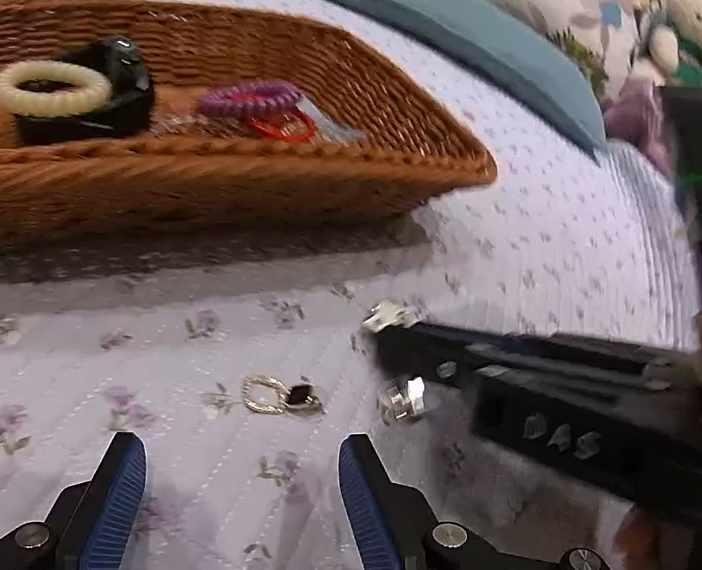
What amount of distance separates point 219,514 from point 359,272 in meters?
0.136

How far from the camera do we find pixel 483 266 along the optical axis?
0.277 metres

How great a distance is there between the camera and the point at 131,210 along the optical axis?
0.516 feet

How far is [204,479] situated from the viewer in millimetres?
123

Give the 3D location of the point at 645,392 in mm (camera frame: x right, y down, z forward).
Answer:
(76, 24, 100)

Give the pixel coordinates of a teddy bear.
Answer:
(699, 29)

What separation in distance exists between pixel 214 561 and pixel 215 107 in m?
0.201

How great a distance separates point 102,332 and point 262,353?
58 mm

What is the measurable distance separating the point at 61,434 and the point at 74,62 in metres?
0.178

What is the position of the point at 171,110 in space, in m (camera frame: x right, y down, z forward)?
(-0.099, -0.104, 0.247)

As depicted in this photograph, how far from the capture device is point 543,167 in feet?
1.782

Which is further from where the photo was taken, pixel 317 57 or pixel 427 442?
pixel 317 57

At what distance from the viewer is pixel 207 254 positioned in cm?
19.2

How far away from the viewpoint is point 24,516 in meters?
0.089

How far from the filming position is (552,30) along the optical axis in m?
0.768

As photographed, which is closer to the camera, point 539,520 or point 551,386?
point 551,386

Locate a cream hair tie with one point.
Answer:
[50, 90]

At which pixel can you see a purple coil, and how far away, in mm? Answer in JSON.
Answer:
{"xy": [249, 98], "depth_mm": 232}

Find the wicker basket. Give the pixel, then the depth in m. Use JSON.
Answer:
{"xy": [180, 181], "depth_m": 0.136}

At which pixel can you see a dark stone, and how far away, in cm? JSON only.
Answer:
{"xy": [301, 394], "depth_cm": 16.0}

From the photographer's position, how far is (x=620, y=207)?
59.3cm

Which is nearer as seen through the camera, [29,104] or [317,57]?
[29,104]
